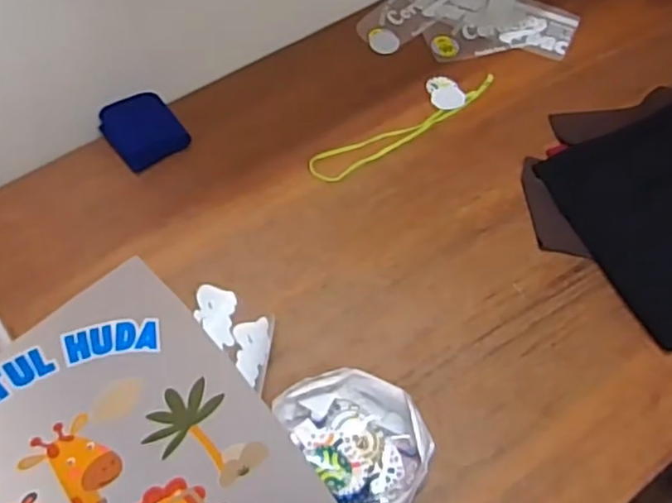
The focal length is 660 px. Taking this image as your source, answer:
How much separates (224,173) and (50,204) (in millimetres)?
278

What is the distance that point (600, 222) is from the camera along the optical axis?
99.9 centimetres

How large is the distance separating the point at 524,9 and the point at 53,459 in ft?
4.14

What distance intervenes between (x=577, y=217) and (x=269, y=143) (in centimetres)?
50.2

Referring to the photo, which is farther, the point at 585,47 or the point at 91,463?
the point at 585,47

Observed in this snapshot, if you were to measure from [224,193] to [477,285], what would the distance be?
417mm

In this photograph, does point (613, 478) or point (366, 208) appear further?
point (366, 208)

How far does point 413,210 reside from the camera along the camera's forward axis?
1028 millimetres

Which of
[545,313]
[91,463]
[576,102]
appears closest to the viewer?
[91,463]

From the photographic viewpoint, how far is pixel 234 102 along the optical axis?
1.16 metres

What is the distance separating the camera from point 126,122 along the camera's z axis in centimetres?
107.4

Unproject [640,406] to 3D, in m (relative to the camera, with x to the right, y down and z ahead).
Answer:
(0.405, 0.206, 0.884)

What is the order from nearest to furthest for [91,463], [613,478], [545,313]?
[91,463], [613,478], [545,313]

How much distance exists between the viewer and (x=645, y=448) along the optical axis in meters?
0.85

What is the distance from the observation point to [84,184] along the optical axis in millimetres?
1064

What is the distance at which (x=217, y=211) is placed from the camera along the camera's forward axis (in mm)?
1035

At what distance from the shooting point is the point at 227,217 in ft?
3.37

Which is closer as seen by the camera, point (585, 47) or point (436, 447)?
point (436, 447)

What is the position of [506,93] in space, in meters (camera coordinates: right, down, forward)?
(0.302, -0.279, 1.175)

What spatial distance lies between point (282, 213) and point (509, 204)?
0.35 meters

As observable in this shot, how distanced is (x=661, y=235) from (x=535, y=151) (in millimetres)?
236

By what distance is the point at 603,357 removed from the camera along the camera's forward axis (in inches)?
36.28

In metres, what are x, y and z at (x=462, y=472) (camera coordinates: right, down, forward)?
(0.159, 0.278, 0.833)
